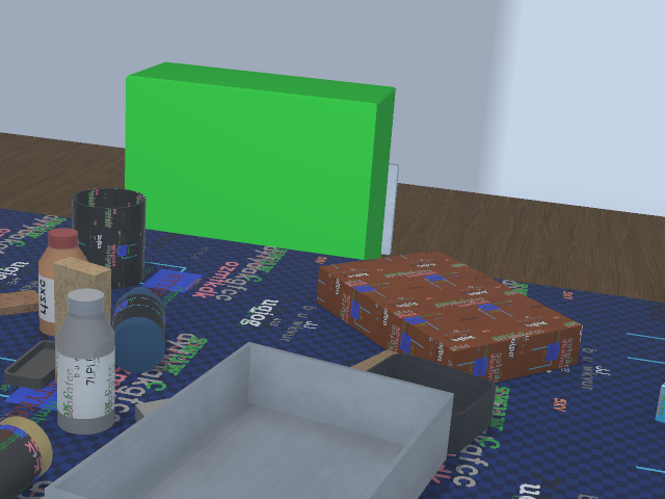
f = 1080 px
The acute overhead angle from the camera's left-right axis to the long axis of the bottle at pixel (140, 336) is 82°.
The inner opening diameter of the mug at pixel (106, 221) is 0.08 metres.
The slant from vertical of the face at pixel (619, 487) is 90°.
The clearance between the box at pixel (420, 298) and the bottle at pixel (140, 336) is 0.20 metres.
